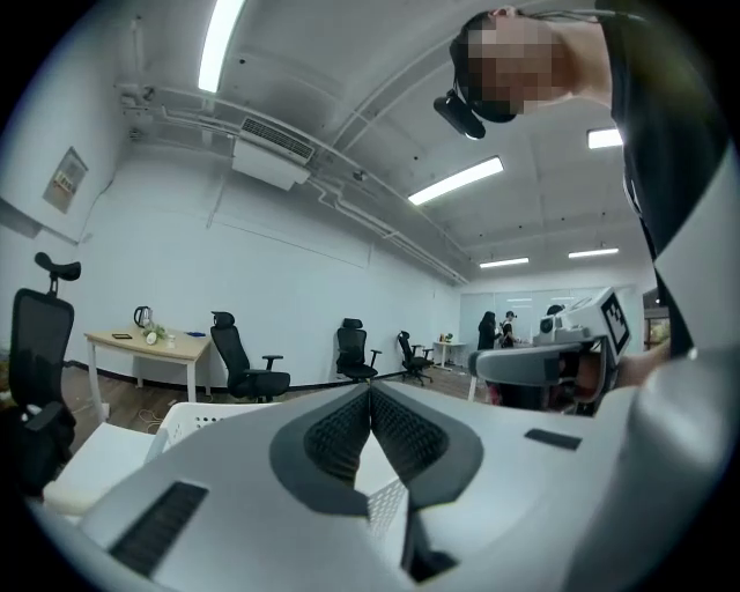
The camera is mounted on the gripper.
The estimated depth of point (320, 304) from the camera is 267.8 cm.
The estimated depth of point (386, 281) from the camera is 360.9 cm.
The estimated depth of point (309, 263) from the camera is 257.3 cm.
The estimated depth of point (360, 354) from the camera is 276.5 cm.
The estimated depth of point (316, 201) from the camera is 266.8 cm.
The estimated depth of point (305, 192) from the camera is 254.3 cm.
